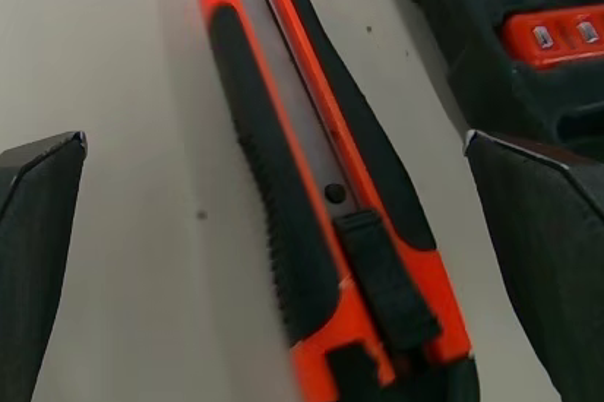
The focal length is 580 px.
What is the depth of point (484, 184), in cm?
9.8
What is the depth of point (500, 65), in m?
0.146
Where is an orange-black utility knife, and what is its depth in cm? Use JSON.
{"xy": [372, 317], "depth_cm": 12.1}
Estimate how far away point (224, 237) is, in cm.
14.0
